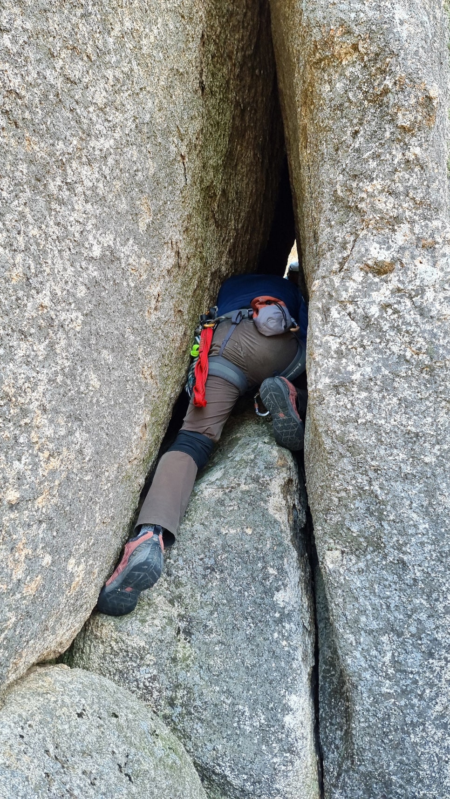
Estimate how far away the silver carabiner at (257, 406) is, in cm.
391.8
